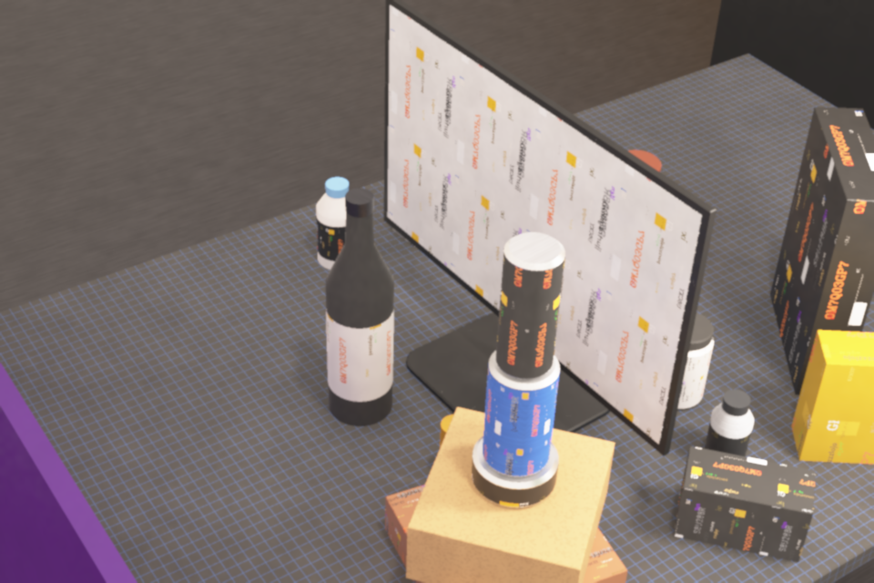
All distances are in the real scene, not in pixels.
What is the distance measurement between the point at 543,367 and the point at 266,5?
2.788m

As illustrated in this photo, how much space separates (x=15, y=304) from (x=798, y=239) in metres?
1.714

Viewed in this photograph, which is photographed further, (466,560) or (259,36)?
(259,36)

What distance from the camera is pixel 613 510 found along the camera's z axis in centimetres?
151.5

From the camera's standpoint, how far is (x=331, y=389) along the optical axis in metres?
1.592

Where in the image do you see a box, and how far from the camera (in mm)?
[502,534], 1315 mm

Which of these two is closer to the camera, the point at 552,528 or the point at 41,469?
the point at 41,469

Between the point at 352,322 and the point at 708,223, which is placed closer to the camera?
the point at 708,223

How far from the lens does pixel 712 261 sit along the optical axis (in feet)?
6.144

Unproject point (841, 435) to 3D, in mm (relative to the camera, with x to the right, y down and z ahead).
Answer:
(458, 163, 1556)

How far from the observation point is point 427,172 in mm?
1631

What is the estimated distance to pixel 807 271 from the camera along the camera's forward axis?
1635 millimetres

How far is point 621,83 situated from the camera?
3563 mm

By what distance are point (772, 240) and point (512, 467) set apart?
760 mm

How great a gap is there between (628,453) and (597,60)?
2.227 meters

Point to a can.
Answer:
(529, 305)

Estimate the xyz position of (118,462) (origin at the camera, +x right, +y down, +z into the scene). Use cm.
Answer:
(-35.9, 19.2, 154.8)

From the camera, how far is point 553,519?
52.44 inches

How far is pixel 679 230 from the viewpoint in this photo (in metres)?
1.295
